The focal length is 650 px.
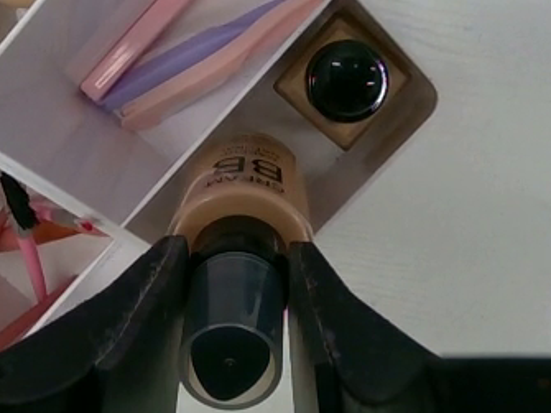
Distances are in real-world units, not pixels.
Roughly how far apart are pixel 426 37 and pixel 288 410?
0.17 m

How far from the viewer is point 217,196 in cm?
15.0

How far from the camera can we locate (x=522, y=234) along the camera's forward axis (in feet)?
0.90

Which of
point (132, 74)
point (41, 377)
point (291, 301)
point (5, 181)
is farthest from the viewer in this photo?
point (132, 74)

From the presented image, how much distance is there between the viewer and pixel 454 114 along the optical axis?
0.26 meters

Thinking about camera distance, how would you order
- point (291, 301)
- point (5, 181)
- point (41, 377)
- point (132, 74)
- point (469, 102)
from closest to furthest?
point (41, 377)
point (291, 301)
point (5, 181)
point (132, 74)
point (469, 102)

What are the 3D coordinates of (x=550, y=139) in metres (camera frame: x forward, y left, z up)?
(0.263, -0.112, 0.028)

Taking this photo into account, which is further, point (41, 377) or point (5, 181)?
point (5, 181)

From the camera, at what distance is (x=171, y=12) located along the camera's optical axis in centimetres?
23.4

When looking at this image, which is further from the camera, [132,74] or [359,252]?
[359,252]

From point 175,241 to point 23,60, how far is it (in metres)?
0.07

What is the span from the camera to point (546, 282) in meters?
0.28

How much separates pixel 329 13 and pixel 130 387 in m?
0.13

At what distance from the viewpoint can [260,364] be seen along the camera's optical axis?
0.12 meters

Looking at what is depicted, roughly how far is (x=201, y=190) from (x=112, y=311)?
0.207ft

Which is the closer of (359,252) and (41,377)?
(41,377)

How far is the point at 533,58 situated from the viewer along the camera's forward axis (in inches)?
10.06

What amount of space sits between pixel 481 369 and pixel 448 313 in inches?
10.23

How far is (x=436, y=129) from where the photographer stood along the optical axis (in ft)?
0.87

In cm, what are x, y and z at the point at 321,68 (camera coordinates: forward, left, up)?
(17.6, -1.3, 3.8)

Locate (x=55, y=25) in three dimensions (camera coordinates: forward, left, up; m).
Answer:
(0.168, 0.059, 0.048)

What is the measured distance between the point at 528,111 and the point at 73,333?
8.78 inches

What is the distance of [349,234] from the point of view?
0.909ft
